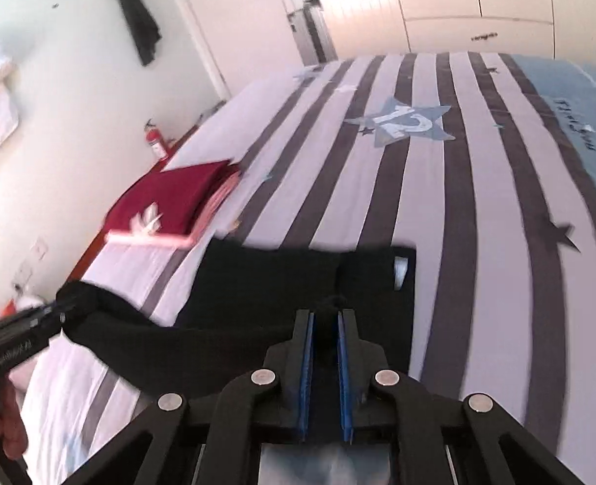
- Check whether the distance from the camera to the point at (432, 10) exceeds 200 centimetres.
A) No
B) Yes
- A) No
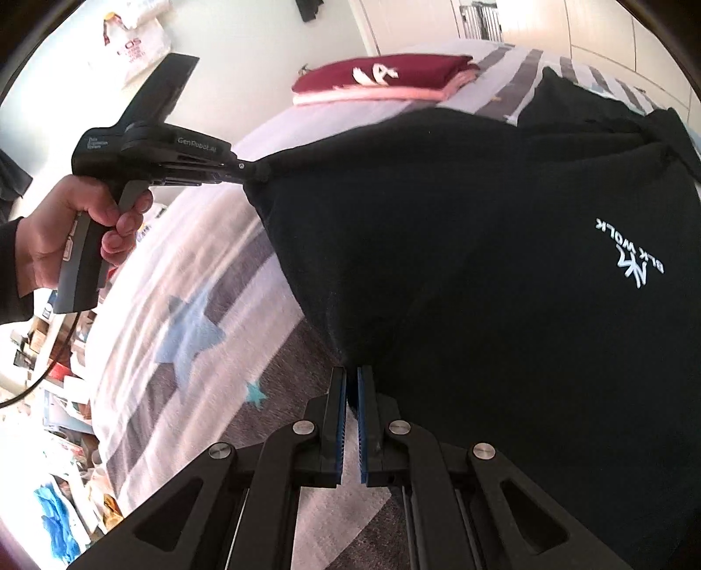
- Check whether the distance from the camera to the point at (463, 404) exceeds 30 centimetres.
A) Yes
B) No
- B) No
